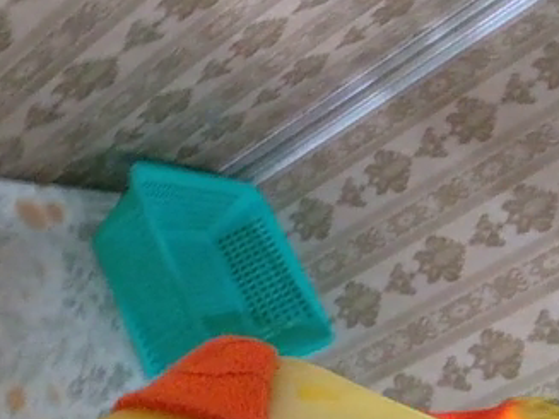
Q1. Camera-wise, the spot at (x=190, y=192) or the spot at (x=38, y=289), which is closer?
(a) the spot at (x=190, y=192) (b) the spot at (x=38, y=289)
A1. (b) the spot at (x=38, y=289)

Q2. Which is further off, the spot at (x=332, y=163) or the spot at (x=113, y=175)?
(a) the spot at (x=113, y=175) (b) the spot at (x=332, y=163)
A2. (b) the spot at (x=332, y=163)

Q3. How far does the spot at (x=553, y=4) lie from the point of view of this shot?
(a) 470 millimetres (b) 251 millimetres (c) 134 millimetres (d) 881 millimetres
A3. (d) 881 millimetres

